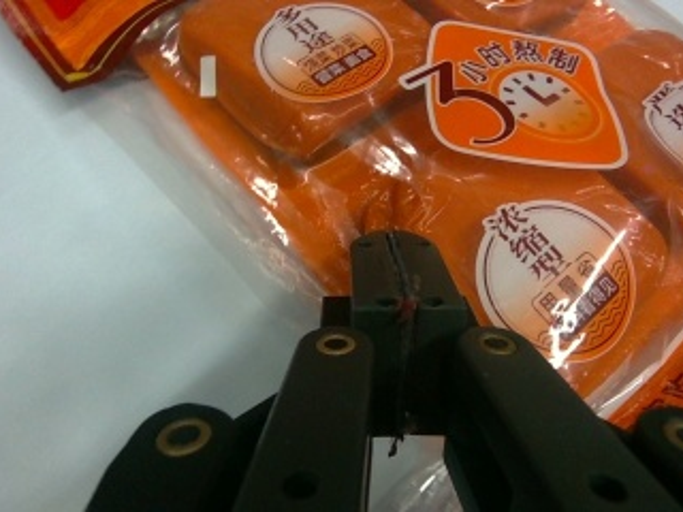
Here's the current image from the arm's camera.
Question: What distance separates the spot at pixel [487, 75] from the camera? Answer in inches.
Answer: Approx. 4.3 in

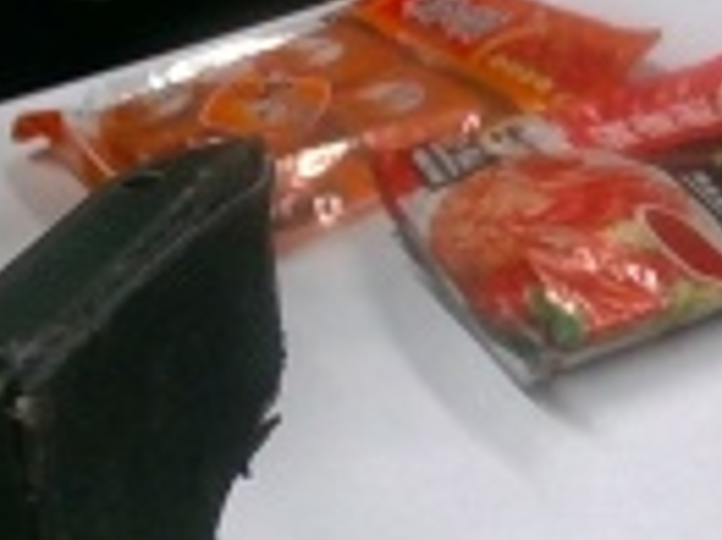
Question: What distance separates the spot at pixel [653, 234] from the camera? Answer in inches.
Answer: Approx. 16.1 in

